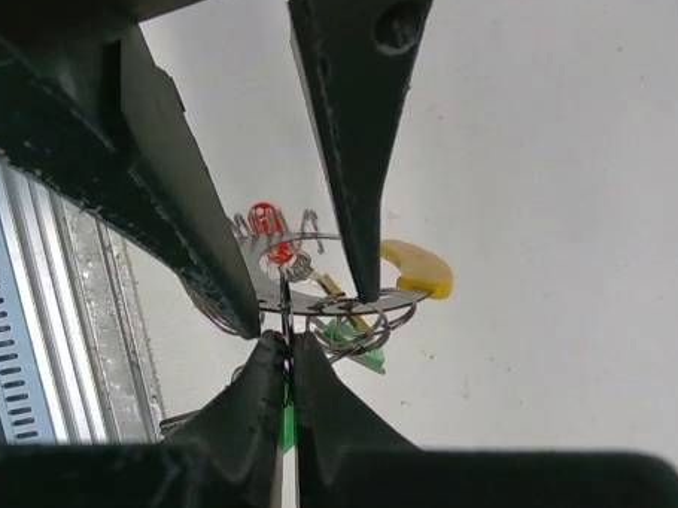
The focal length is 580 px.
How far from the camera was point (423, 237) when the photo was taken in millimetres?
452

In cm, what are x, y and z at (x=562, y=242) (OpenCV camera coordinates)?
(17.3, -0.9, 46.3)

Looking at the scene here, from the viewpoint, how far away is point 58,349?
16.92 inches

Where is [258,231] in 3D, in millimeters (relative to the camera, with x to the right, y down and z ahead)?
(-61, -17, 435)

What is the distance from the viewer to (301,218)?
440 millimetres

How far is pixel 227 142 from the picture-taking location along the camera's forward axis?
16.96 inches

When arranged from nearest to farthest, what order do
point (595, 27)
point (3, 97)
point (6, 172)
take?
point (3, 97), point (6, 172), point (595, 27)

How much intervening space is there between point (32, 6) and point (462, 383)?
1.436 feet

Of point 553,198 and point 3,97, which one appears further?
point 553,198

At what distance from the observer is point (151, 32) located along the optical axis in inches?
16.55

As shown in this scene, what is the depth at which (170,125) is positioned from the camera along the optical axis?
113 mm

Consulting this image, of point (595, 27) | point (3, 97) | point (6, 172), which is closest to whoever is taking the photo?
point (3, 97)

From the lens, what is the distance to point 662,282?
0.47 m

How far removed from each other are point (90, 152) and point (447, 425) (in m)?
0.43

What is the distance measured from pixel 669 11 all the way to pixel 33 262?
0.52 metres

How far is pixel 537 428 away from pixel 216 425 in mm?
443

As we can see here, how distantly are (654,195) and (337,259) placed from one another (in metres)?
0.25

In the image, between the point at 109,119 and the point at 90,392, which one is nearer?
the point at 109,119

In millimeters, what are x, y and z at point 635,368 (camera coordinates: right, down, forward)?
(236, 92, 477)

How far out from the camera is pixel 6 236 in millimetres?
420

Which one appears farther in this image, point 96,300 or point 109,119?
point 96,300

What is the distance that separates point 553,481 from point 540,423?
480 millimetres

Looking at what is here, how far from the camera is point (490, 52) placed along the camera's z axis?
1.464 feet
